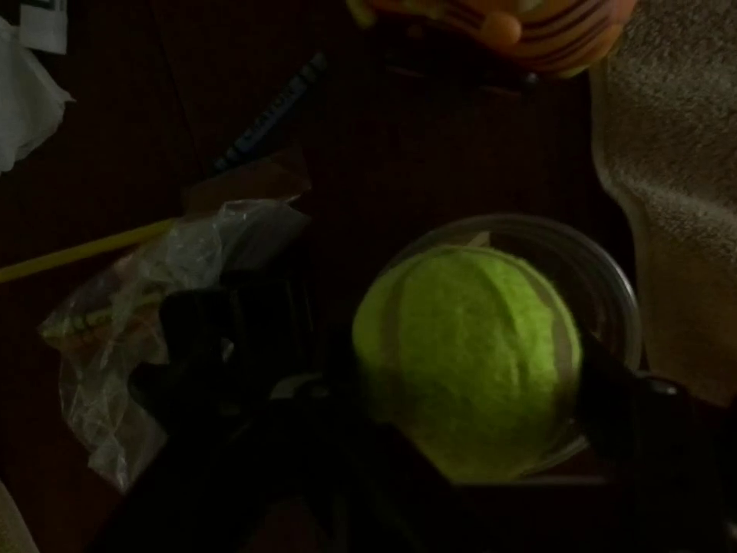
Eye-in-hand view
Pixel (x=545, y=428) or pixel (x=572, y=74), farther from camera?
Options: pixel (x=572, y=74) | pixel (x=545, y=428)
pixel (x=572, y=74)
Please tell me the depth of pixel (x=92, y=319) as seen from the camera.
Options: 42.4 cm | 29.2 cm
29.2 cm
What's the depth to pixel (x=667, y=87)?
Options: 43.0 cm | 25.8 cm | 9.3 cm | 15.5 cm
25.8 cm
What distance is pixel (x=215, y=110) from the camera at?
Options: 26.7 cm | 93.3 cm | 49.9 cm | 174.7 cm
26.7 cm
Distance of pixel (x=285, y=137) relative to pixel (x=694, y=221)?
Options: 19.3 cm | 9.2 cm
19.3 cm
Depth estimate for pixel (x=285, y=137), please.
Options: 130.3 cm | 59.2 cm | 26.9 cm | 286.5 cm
26.9 cm
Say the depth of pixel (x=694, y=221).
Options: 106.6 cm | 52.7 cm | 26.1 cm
26.1 cm
